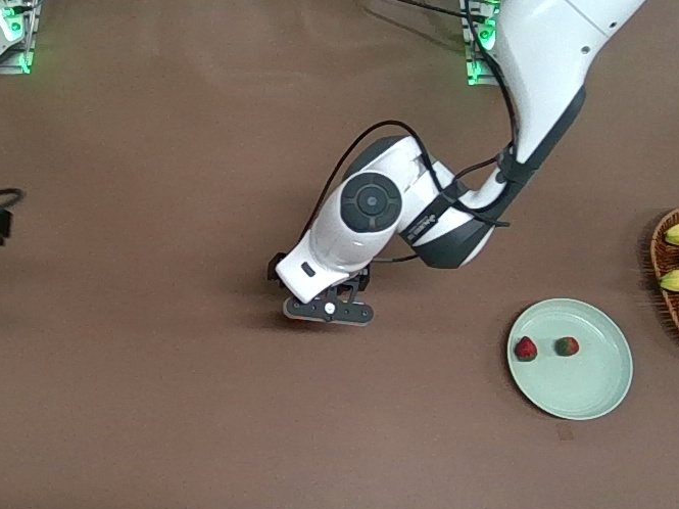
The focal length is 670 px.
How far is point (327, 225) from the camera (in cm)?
76.3
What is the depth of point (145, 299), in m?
1.115
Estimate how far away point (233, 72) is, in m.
1.244
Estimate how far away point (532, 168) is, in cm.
72.3
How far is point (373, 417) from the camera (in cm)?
105.1
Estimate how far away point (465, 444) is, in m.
1.033
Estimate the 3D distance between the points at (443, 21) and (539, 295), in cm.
57.0
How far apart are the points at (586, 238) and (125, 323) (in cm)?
80.2
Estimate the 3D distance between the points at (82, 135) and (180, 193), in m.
0.217
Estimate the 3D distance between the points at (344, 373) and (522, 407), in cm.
28.2
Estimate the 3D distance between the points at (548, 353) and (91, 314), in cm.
74.9
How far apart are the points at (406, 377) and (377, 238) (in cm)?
39.7
